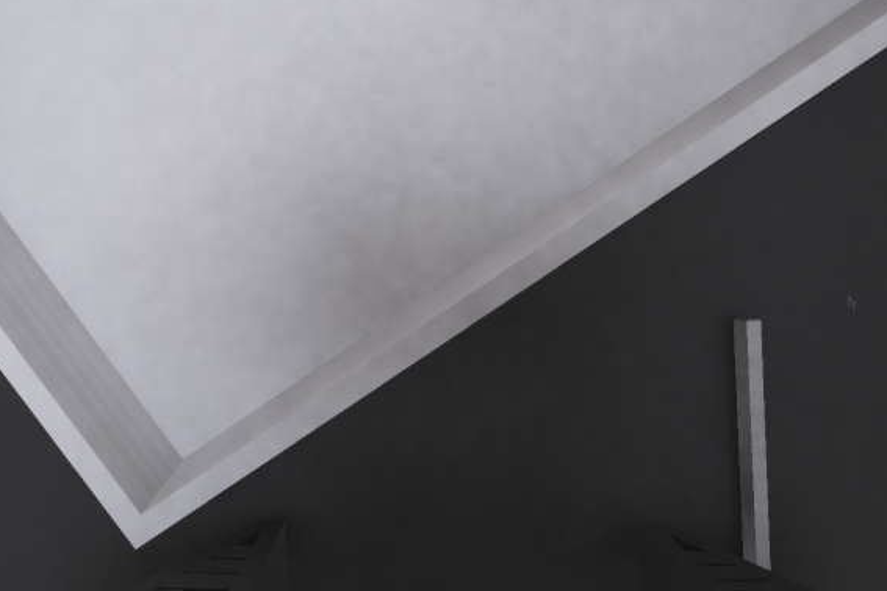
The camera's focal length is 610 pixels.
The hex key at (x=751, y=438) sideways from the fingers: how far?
right by 5.0 cm
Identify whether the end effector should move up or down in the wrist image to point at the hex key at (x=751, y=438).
up
